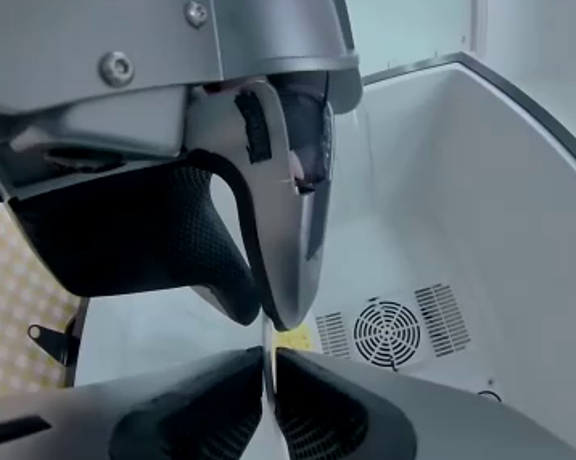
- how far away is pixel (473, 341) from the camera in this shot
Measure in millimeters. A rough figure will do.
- Its depth is about 241 mm.
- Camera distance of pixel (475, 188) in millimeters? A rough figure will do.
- Depth: 227 mm.
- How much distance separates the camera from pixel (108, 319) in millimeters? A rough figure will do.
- That's 197 mm.
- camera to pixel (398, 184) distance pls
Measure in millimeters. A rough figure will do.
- Pixel (398, 184) sits about 319 mm away.
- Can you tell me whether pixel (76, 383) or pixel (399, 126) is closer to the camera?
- Closer: pixel (76, 383)
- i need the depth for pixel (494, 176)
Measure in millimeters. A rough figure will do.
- 191 mm or so.
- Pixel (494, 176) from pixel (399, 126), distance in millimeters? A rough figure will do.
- That's roughly 109 mm.
